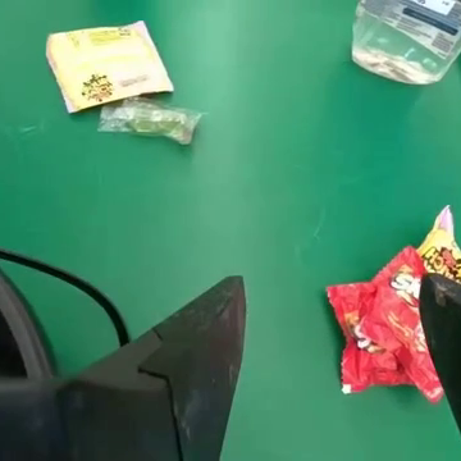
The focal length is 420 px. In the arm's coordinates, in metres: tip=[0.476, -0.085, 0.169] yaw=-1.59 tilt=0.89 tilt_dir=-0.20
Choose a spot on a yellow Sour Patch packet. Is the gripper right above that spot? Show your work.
Yellow Sour Patch packet: at (103, 58)
Where the gripper would land: (249, 391)
Error right in the picture ≈ -0.131 m
Error up in the picture ≈ 0.240 m
Picture right, in the arm's axes = (cos(yaw), sin(yaw)) = (cos(-1.59), sin(-1.59)) = (-0.019, -1.000)
Picture up, in the arm's axes = (-sin(yaw), cos(yaw)) = (1.000, -0.019)
Move = error right × picture right + error up × picture up = -0.131 × (-0.019, -1.000) + 0.240 × (1.000, -0.019) = (0.242, 0.126) m
New position = tip + move = (0.476, -0.085) + (0.242, 0.126) = (0.718, 0.041) m
Distance to move = √(0.242² + 0.126²) = 0.273 m
Lined up (within 0.02 m)? 0.273 ≥ 0.02, so no
